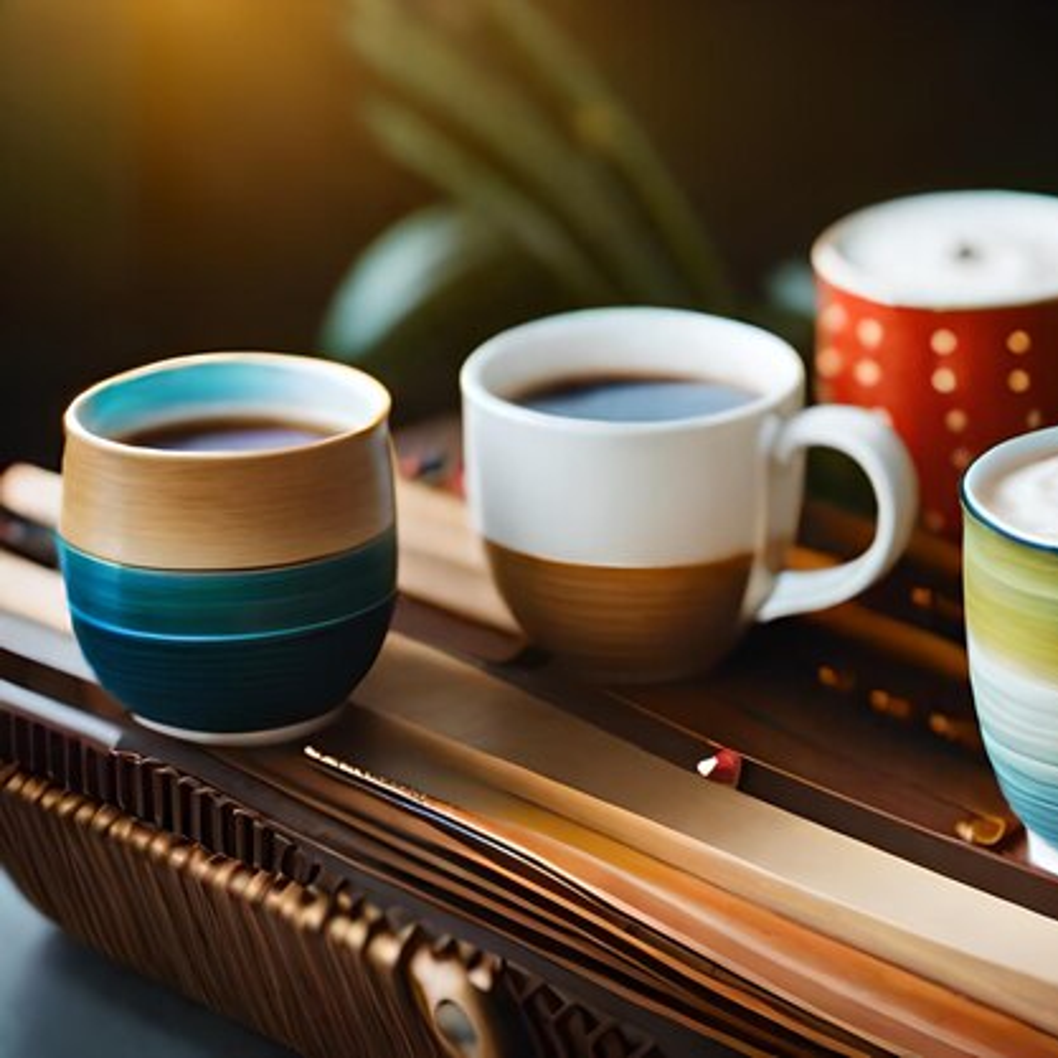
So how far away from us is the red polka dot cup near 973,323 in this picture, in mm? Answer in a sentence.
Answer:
In this image, the depth of the red polka dot cup near 973,323 is roughly 896 millimetres.
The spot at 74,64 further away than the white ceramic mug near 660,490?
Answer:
Yes.
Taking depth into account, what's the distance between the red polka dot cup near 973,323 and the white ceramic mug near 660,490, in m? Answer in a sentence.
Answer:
The distance of the red polka dot cup near 973,323 from the white ceramic mug near 660,490 is about 0.113 metres.
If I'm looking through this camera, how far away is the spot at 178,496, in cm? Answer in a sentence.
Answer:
The spot at 178,496 lies at roughly 79.1 centimetres from the camera.
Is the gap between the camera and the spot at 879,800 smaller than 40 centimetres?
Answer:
No.
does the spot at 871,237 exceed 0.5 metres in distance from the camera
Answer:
Yes.
